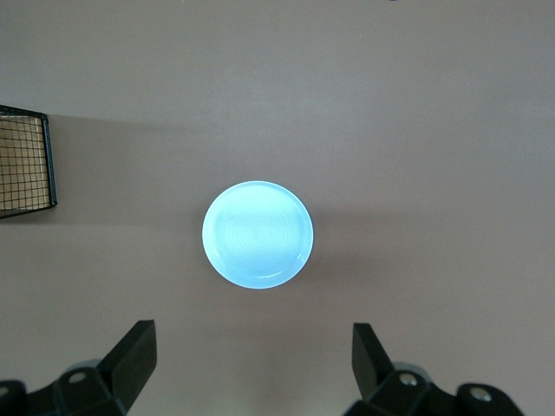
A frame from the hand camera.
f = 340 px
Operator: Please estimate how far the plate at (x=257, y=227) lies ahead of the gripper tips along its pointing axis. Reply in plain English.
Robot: The gripper's remaining advance to be level with the plate at (x=257, y=227) is 41.3 cm.
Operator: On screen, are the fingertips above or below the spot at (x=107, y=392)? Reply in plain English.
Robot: The fingertips appear above the spot at (x=107, y=392) in the 2D image.
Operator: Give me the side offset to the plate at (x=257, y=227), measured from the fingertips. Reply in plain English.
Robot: The arm's lateral step to align the jaws with the plate at (x=257, y=227) is 2.4 cm left.
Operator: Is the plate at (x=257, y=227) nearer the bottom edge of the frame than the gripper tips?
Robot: No.
